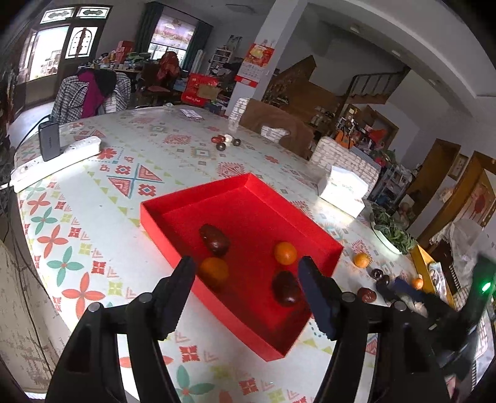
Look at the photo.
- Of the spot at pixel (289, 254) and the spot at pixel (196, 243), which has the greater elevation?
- The spot at pixel (289, 254).
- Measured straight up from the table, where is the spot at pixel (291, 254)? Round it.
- 1 in.
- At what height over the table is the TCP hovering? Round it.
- 4 in.
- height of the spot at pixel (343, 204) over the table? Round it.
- 1 in.
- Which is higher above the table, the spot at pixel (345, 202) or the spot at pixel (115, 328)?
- The spot at pixel (115, 328).
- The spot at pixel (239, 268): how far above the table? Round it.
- 0 in.
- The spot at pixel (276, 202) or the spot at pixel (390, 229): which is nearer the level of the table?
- The spot at pixel (276, 202).
